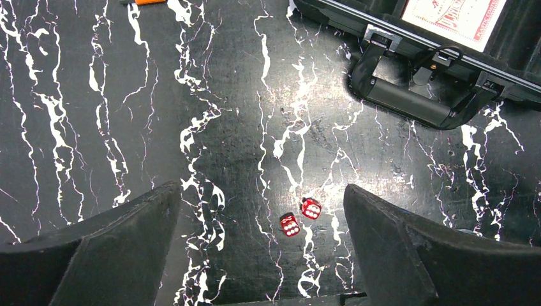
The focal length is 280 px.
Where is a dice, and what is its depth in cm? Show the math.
Position in the image: (288, 221)
Edge pixels: (284, 214), (294, 235)
Size in the image = √((294 − 284)² + (235 − 214)²) = 23 px
Real size ≈ 2.6 cm
Distance from the camera = focal length × real size ÷ size in the image = 280 × 2.6 ÷ 23 = 31.7 cm
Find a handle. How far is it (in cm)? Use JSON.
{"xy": [438, 116], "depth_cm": 29.4}
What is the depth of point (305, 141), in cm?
31.8
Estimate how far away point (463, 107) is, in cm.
28.5
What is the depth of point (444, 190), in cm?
32.2
